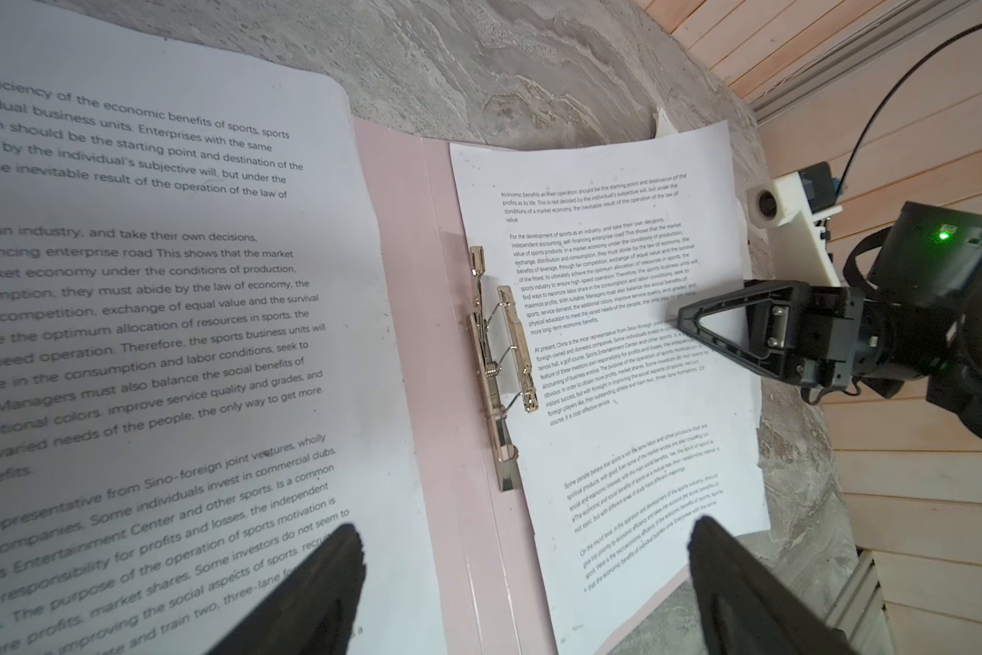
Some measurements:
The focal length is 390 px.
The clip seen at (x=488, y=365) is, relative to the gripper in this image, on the left.
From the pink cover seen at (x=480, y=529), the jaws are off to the right as seen in the photo.
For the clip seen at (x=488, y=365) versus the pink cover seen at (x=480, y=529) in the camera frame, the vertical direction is up.
